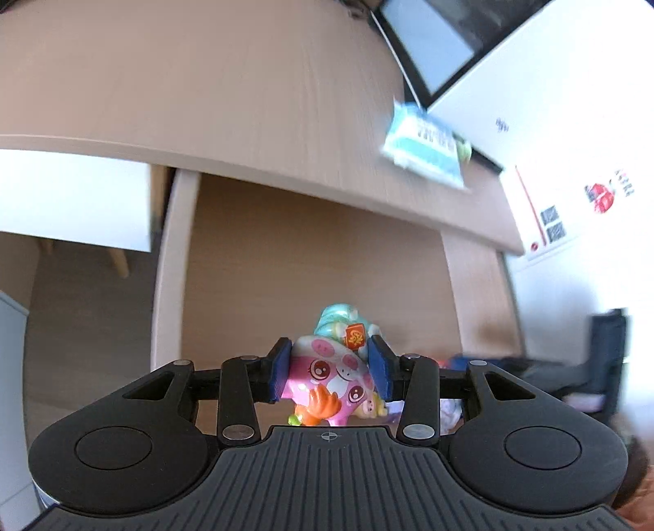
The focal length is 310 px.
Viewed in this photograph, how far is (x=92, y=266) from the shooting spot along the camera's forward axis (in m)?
0.805

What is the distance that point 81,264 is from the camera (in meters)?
0.784

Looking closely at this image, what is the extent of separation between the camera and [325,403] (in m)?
0.123

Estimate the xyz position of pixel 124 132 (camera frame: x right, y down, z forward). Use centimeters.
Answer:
(-14.5, -10.0, 16.5)

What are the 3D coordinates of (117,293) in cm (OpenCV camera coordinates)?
(-69.0, 6.6, 82.6)

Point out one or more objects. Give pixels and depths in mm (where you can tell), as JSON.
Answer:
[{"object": "blue-and-white packet", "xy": [425, 145], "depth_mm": 235}, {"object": "white box", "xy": [551, 122], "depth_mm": 281}, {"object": "dark-framed screen", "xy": [429, 41]}, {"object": "pink cartoon toy", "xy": [331, 375], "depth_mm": 126}]

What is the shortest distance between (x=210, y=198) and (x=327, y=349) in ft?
0.749

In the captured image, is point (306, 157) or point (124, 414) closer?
point (124, 414)

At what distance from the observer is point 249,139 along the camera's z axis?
19.3cm

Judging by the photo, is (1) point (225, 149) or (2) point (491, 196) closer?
(1) point (225, 149)

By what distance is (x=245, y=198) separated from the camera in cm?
31.1

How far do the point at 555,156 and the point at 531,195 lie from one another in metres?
0.067

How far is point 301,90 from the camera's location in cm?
24.0

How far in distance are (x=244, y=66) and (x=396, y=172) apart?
0.172 metres

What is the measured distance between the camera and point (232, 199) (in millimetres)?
304

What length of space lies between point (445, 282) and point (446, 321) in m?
0.058

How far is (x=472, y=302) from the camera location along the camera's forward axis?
40.6cm

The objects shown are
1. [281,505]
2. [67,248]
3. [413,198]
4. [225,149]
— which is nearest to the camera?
[281,505]
